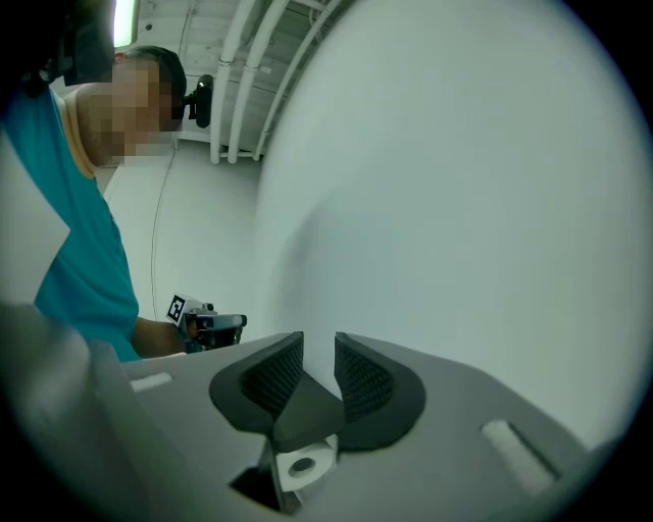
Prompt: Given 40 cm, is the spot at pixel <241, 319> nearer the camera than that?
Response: Yes

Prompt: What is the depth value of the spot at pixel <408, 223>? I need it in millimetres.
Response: 126 mm

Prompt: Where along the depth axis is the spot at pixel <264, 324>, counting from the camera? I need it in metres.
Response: 0.64 m

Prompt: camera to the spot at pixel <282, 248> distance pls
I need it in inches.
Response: 18 in

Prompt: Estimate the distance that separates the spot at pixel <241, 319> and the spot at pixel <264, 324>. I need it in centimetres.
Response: 40 cm

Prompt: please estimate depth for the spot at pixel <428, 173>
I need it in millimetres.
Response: 109 mm

